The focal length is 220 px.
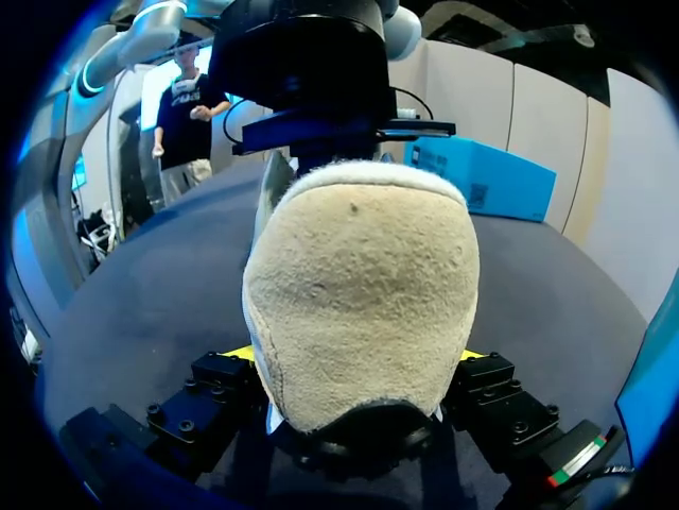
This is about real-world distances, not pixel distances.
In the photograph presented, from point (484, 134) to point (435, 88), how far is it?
576 millimetres

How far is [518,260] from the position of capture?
25.3 centimetres

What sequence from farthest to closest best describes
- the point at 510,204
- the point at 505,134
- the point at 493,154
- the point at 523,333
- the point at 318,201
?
the point at 505,134
the point at 510,204
the point at 493,154
the point at 523,333
the point at 318,201

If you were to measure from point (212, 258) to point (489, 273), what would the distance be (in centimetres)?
32.0

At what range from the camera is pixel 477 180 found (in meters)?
0.354

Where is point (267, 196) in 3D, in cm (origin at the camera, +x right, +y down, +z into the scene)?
(-4.6, -3.5, 11.0)

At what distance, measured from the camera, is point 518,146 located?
1.416m

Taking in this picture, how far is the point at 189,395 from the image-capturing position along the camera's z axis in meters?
0.050

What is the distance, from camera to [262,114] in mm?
1507

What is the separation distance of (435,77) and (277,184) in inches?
80.61

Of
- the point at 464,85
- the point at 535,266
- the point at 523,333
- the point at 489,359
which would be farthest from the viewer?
the point at 464,85

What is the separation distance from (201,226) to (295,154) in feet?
0.882

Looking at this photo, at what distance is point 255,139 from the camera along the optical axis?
0.354 feet

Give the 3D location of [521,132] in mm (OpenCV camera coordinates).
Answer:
(1508, -1162, 1332)

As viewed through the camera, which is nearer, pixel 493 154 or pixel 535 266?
pixel 535 266

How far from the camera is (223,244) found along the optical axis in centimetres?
24.5

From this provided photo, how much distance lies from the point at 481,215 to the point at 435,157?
0.174 meters

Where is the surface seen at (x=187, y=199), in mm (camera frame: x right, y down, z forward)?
(-402, -150, 414)

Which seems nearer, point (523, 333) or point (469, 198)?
point (523, 333)

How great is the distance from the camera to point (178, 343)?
12.4 centimetres

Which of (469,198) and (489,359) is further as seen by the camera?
(469,198)

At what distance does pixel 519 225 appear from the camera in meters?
0.375

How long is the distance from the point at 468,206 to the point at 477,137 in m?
1.716
